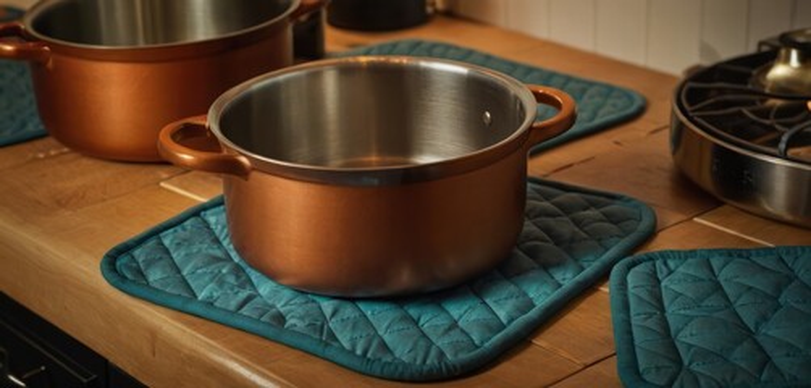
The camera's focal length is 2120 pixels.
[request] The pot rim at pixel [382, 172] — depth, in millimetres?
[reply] 1541 mm
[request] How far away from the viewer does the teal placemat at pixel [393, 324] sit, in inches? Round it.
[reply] 62 in
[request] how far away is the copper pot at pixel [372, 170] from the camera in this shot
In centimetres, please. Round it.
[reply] 154 cm
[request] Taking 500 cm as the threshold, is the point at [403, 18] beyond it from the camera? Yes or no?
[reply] no
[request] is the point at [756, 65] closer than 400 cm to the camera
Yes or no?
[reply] yes
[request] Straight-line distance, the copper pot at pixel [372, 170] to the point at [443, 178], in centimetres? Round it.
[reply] 6 cm
